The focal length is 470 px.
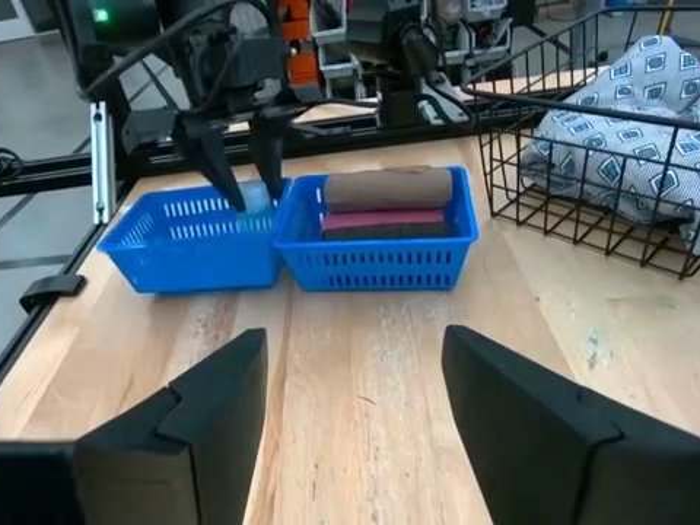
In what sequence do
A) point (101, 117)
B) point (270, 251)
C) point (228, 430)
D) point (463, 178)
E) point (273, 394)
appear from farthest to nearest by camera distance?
point (101, 117) > point (463, 178) > point (270, 251) > point (273, 394) > point (228, 430)

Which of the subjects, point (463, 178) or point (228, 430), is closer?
point (228, 430)

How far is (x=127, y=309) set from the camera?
401mm

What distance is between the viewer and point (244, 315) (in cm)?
38.1

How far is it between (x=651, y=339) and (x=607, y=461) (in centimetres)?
31.7

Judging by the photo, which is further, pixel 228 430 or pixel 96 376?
pixel 96 376

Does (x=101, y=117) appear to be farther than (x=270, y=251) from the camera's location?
Yes

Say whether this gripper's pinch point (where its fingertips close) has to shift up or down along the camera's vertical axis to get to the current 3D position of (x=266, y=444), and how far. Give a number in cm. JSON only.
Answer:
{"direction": "down", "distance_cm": 9.4}

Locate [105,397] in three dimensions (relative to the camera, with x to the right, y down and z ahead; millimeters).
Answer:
(-178, 99, 325)

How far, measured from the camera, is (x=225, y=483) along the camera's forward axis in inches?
2.78

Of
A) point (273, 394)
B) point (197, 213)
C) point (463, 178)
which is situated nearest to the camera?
point (273, 394)

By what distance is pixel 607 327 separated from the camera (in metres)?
0.337

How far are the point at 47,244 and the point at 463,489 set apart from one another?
2.431m

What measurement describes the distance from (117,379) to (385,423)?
20.3cm

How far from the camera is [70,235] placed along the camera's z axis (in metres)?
2.171

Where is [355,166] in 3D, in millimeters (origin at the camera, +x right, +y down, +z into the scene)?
(5, -115, 565)

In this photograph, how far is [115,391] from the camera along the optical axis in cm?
32.9

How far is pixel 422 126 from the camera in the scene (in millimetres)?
595

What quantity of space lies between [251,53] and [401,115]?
27.5cm

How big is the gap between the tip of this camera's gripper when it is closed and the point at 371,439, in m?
0.195

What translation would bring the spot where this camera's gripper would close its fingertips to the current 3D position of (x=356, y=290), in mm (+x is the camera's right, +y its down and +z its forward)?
(4, 5, 282)

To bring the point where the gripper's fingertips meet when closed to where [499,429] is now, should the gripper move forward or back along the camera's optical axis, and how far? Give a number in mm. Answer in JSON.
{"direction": "back", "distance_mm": 28}

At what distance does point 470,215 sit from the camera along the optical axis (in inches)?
14.14

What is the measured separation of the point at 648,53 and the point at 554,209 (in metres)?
0.188

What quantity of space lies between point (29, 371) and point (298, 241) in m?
0.243

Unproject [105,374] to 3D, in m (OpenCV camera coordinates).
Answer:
(-0.189, 0.086, 0.344)

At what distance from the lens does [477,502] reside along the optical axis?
0.821 feet
